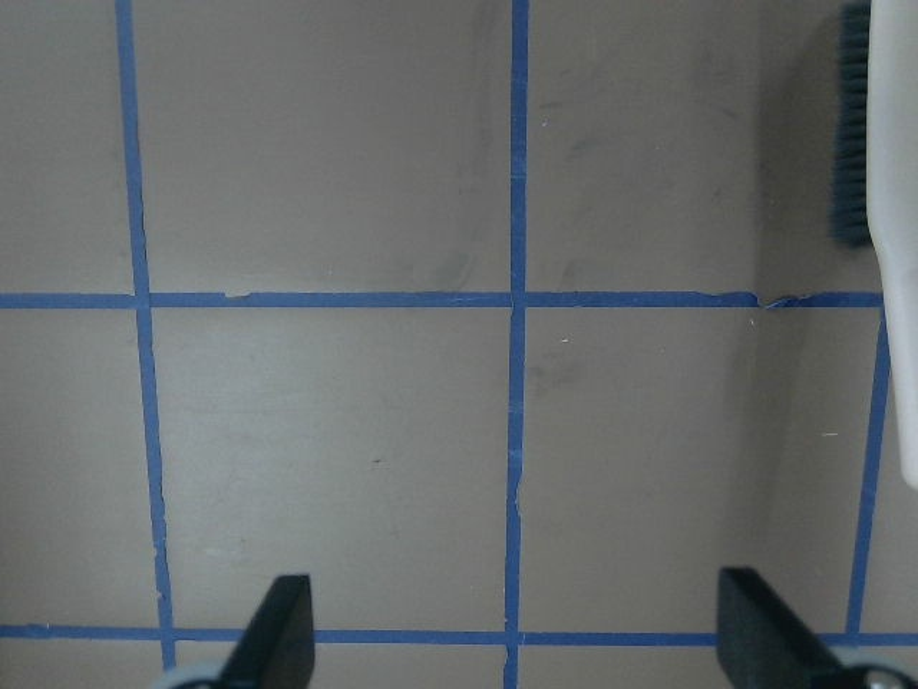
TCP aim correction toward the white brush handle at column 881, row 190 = Right 21.9 centimetres, up 12.4 centimetres.
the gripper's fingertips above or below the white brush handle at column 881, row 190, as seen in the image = Below.
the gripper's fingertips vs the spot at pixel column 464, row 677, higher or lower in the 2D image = Higher.
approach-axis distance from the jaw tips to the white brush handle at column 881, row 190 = 21.6 centimetres.
